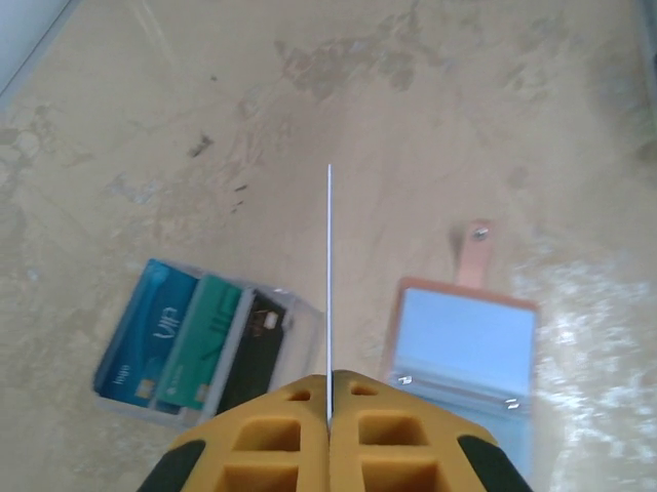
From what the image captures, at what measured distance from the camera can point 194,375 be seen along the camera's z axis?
0.261m

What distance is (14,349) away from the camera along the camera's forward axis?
336 millimetres

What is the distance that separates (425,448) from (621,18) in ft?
1.826

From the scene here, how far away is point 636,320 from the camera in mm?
293

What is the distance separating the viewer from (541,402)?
0.276 metres

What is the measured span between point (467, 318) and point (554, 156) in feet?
0.597

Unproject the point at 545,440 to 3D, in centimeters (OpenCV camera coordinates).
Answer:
(14.8, 13.2, 26.6)

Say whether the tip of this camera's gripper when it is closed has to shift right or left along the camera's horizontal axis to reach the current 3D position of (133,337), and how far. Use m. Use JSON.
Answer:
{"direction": "left", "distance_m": 0.125}

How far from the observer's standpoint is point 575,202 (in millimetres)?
341

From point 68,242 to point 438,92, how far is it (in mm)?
397

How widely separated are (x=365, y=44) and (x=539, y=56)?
187mm

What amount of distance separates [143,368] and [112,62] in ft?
1.364

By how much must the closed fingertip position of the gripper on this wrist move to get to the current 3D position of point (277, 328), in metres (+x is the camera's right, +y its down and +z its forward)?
(-0.035, 0.029, 0.202)

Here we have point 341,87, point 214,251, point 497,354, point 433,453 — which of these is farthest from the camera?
point 341,87

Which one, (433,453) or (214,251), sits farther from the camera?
(214,251)

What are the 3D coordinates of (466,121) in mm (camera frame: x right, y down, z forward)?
(140, -120, 393)

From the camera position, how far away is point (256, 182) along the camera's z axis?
1.269 feet

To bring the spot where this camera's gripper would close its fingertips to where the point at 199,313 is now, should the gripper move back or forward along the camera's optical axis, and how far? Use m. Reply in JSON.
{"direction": "forward", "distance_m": 0.179}

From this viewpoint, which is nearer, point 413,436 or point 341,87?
point 413,436

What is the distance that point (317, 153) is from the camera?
0.395 meters

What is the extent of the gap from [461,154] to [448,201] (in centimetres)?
5.5

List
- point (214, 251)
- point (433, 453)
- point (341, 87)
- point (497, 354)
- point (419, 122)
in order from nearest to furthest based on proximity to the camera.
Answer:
point (433, 453) → point (497, 354) → point (214, 251) → point (419, 122) → point (341, 87)

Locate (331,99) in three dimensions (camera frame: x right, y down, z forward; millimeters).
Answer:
(7, -153, 425)

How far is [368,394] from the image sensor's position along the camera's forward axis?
8.0 centimetres

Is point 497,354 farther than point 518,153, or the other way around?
point 518,153

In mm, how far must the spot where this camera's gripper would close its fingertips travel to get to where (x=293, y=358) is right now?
223

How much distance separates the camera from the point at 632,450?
0.258 metres
